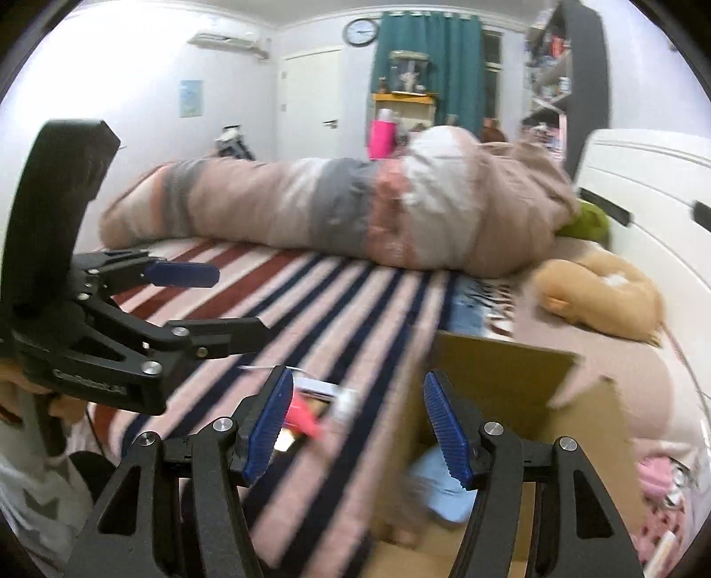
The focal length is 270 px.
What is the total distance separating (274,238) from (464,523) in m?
0.72

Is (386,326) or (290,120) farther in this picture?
(290,120)

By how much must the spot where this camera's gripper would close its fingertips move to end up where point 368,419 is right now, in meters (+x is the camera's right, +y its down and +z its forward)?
(0.016, 0.112, 0.197)

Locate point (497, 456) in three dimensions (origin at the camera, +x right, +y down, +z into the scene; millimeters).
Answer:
(42, 45, 63)

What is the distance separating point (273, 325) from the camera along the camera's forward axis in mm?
475

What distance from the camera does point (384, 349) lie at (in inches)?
17.25

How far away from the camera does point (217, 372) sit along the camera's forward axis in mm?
370

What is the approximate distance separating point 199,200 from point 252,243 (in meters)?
0.22

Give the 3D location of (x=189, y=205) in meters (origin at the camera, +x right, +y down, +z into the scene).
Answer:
(-0.510, -0.300, 0.692)

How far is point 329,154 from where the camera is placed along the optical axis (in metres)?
2.96

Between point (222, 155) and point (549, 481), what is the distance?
2.75 metres

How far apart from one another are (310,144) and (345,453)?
136.41 inches

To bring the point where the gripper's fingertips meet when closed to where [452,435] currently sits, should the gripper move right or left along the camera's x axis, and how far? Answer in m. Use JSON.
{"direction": "right", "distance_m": 0.032}

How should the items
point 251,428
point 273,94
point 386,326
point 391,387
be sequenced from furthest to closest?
point 273,94
point 386,326
point 391,387
point 251,428

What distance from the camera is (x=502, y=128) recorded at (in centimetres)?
207.0

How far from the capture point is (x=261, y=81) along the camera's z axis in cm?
234.8

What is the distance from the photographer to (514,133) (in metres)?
2.03

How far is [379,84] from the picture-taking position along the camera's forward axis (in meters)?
2.14

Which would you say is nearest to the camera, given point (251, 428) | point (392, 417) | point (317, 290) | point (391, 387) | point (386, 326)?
point (251, 428)

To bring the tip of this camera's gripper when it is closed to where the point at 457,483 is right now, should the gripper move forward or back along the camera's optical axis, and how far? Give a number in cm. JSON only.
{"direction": "forward", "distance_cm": 9.2}

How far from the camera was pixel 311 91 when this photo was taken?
2.56 m

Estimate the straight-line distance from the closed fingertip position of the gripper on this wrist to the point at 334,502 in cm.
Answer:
20.3

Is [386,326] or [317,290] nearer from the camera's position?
[386,326]

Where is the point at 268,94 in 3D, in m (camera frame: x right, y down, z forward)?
(-1.077, -2.603, 2.552)

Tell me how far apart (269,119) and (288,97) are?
389 mm

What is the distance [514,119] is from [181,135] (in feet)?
10.65

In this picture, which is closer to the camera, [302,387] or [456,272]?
[302,387]
